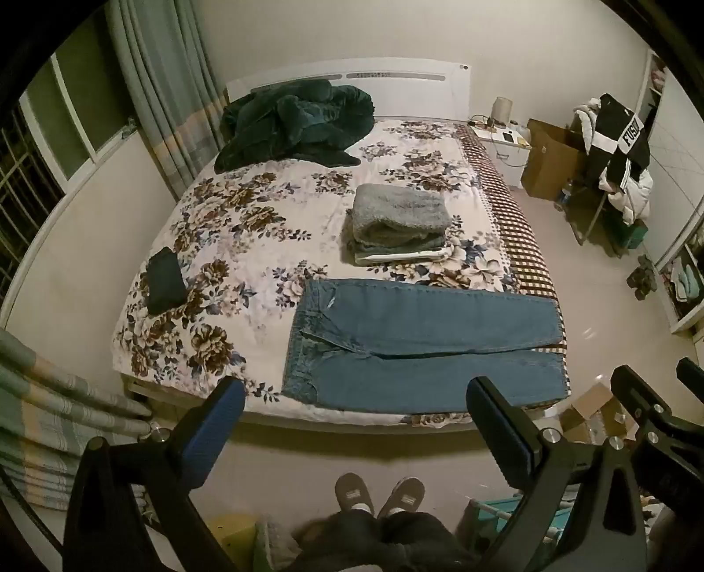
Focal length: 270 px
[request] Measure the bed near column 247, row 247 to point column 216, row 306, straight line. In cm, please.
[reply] 24.3cm
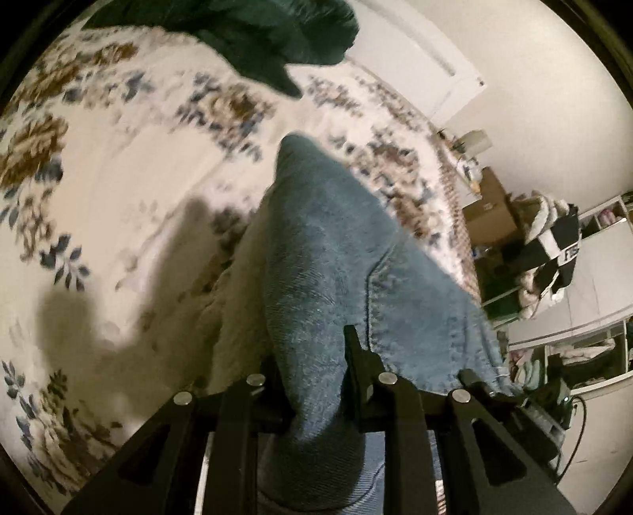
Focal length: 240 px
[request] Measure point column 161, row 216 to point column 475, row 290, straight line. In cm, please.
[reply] 70.9cm
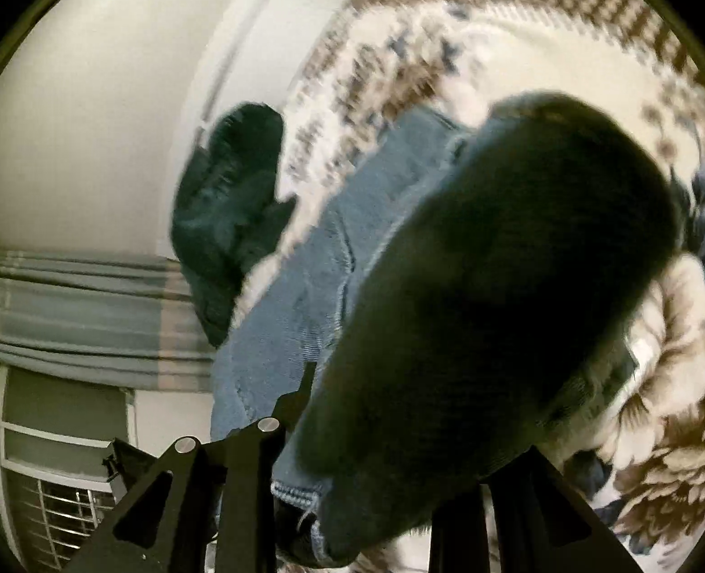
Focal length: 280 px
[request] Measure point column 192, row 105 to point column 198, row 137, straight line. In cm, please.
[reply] 26.2cm
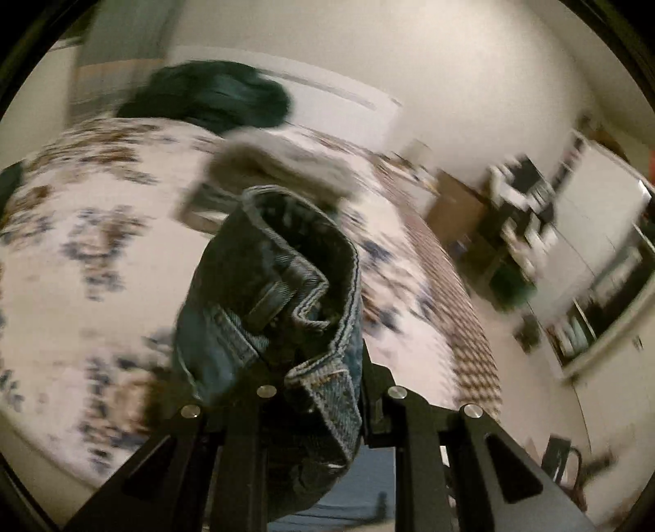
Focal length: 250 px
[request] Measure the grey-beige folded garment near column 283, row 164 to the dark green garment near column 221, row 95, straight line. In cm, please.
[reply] 84.2cm
